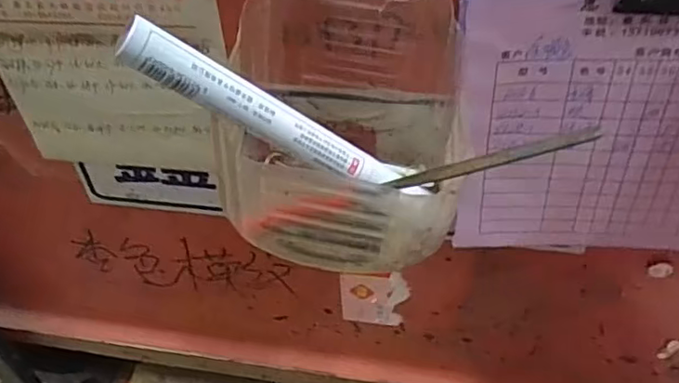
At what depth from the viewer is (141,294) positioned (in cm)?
44.2

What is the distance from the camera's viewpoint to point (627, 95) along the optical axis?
26.0 cm

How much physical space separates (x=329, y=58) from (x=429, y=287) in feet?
0.58

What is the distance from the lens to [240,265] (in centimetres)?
39.7

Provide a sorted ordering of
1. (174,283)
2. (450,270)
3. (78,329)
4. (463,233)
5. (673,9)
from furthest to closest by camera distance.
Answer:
(78,329), (174,283), (450,270), (463,233), (673,9)

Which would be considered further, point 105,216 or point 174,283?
point 174,283

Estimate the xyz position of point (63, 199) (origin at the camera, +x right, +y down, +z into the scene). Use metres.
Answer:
(-0.180, 0.005, 0.381)

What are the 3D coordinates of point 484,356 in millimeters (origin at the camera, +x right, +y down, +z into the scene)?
(100, 115, 422)

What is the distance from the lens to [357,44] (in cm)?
26.4

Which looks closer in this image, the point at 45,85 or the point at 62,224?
the point at 45,85

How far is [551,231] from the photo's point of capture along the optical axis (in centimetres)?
31.7

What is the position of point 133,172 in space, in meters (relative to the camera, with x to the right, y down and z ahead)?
(-0.123, -0.011, 0.348)

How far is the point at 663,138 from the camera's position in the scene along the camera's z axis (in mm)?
271

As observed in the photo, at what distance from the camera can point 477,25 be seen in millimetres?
243

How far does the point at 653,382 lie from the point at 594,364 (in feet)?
0.12

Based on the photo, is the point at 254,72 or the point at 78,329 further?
the point at 78,329

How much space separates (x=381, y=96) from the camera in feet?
0.92

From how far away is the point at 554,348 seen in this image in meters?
0.40

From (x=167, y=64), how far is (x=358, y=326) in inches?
11.28

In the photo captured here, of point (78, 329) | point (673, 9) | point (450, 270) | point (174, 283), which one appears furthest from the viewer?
point (78, 329)

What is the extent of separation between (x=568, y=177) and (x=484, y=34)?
8.9cm

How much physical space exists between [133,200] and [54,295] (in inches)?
6.09

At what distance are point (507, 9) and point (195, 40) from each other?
0.454 feet
